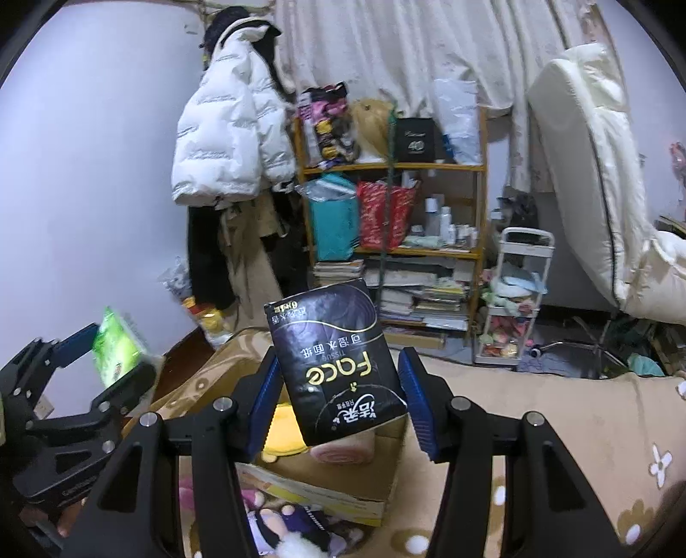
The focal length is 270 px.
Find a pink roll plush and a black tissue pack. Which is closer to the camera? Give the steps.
Pink roll plush: pixel (351, 450), depth ≈ 27.2 cm
Black tissue pack: pixel (337, 367), depth ≈ 10.1 cm
Comparison: 10.1 < 27.2
Closer: black tissue pack
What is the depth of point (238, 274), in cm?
106.7
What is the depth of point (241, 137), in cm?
67.7
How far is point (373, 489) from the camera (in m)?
0.257
